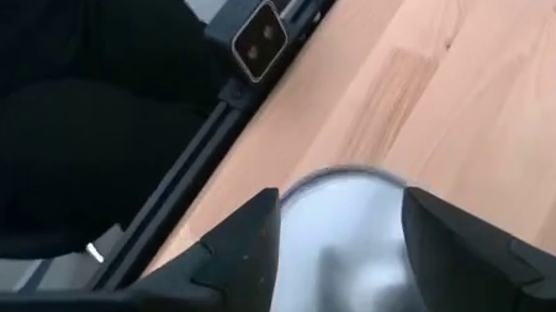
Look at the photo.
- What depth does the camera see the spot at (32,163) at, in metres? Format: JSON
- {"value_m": 0.500}
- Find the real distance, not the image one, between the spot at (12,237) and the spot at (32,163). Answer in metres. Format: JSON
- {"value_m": 0.119}
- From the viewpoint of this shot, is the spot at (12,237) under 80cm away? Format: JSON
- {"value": true}
